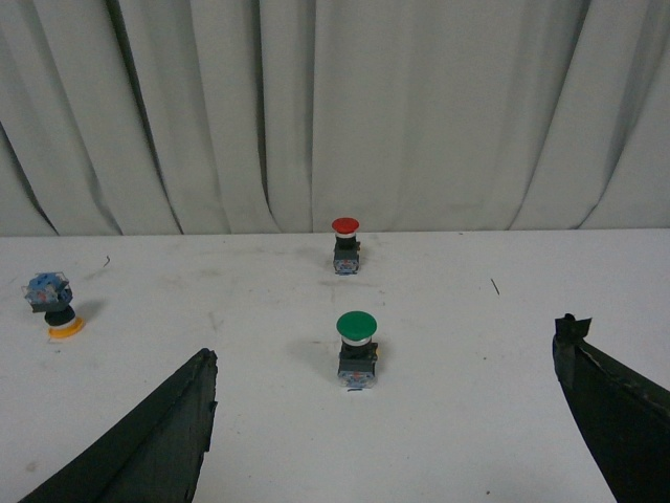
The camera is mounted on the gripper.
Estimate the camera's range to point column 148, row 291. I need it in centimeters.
Estimated at 57.6 cm.
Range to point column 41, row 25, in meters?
It's 0.530 m away.
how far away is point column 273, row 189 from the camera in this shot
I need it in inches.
25.8 in or so.
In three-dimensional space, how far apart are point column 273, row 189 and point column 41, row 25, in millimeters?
My estimate is 361 mm.
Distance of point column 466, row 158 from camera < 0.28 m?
nope
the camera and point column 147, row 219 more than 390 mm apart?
yep
